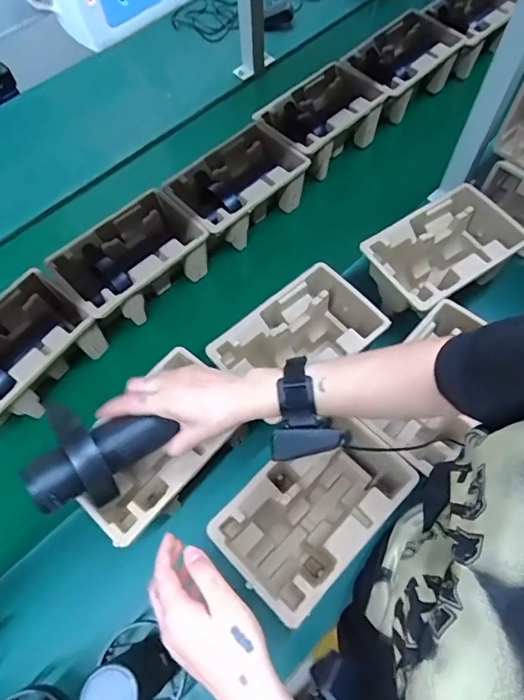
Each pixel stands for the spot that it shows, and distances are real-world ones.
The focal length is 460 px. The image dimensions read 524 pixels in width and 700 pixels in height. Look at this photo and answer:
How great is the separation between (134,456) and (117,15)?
1.256 feet

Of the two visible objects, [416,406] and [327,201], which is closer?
[416,406]

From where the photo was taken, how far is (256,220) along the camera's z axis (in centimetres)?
86.6

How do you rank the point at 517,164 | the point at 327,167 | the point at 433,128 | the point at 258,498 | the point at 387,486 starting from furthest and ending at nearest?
the point at 433,128 → the point at 327,167 → the point at 517,164 → the point at 387,486 → the point at 258,498

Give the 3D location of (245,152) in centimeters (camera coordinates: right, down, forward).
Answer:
(-2.9, -34.0, 79.0)

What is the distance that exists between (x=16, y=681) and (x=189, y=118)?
113.8 centimetres

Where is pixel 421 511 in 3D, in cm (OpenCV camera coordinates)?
(16.5, 16.6, 47.4)

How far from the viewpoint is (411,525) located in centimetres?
46.7

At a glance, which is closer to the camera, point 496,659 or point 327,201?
point 496,659

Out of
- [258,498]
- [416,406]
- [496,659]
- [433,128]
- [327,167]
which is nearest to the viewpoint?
[496,659]

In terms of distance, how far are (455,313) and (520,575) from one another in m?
0.46

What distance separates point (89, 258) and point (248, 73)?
0.61 meters

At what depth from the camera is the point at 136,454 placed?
0.48 meters

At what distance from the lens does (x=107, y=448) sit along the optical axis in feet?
1.56

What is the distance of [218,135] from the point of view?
1147 millimetres

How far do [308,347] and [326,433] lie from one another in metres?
0.29

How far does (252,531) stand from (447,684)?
36.7 centimetres

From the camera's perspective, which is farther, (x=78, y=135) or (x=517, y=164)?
(x=78, y=135)

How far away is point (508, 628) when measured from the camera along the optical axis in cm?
21.8

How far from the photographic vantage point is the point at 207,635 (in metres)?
0.35

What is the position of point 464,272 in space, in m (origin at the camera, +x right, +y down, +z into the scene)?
(0.296, -0.114, 0.671)

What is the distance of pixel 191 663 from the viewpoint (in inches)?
13.94

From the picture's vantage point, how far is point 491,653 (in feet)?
0.74
